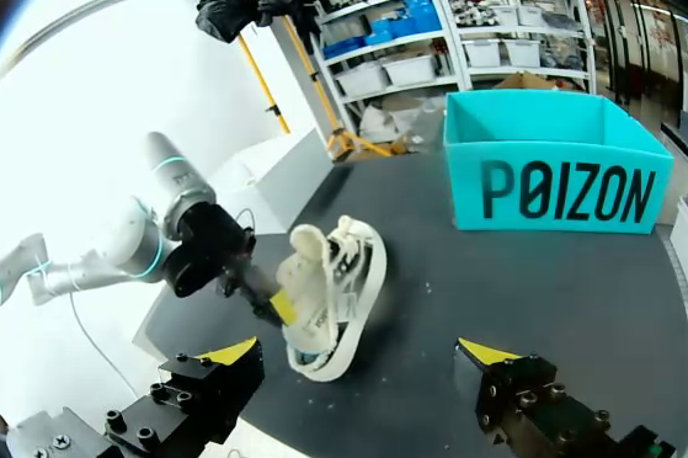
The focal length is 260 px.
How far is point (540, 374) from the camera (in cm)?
6.3
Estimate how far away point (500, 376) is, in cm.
6.8
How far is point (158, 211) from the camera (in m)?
0.26
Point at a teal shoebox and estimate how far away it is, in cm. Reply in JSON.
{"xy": [539, 159], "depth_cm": 26.4}
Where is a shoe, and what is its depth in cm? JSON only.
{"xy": [331, 278], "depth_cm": 30.4}
